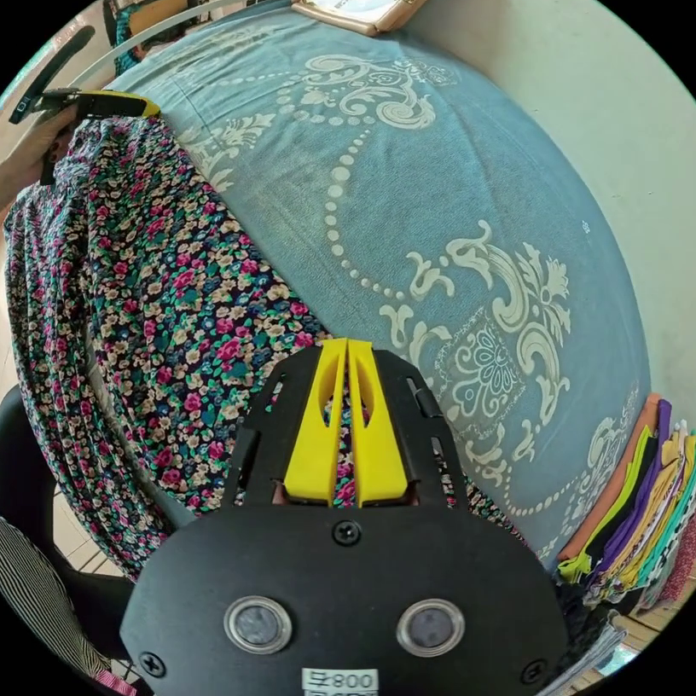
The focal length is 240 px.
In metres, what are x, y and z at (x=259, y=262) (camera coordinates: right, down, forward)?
(-0.091, -0.088, 0.228)

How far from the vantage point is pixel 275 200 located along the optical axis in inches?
9.30

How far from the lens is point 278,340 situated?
0.730 feet

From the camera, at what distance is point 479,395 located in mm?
256

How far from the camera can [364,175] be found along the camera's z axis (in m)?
0.25

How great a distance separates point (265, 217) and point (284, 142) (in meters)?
0.13

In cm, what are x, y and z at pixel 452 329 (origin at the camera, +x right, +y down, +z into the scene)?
(11.7, -2.1, 25.4)

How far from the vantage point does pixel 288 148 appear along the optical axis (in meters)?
0.24

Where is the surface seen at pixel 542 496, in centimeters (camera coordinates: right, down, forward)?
(31.8, 24.2, 26.7)

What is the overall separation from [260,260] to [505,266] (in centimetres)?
29.7

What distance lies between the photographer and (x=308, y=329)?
227 mm

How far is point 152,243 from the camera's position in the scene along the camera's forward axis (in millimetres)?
205

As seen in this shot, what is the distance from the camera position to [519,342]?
0.26 meters

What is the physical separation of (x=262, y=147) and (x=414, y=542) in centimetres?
38.3

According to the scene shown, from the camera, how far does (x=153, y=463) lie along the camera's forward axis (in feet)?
0.58

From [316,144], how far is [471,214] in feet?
0.72

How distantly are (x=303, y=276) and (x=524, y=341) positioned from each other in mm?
287

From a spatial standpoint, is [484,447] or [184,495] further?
[484,447]

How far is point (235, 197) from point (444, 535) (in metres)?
0.33

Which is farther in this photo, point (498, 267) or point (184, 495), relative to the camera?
point (498, 267)
